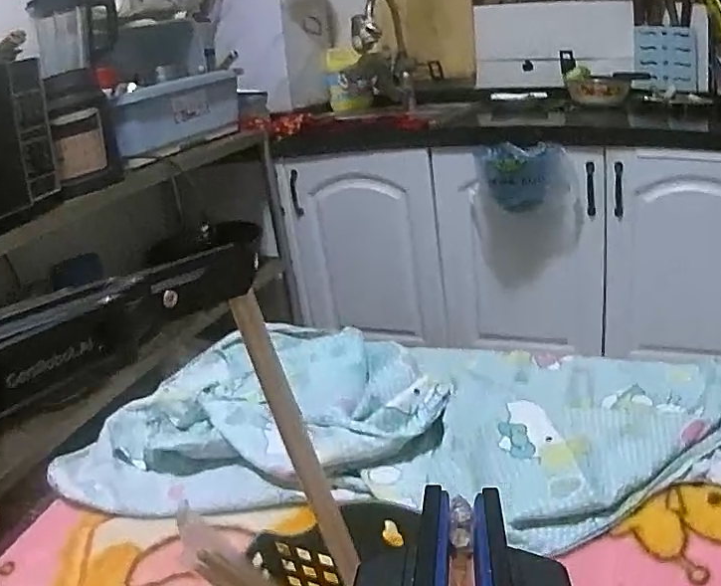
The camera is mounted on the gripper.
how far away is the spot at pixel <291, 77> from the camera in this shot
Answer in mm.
1813 millimeters
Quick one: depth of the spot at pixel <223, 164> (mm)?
1651 millimeters
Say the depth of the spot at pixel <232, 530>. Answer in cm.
50.2 centimeters
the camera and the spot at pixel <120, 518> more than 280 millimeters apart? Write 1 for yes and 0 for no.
1
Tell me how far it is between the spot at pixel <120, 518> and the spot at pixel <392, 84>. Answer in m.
1.553 meters
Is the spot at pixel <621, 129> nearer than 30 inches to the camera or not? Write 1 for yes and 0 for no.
0
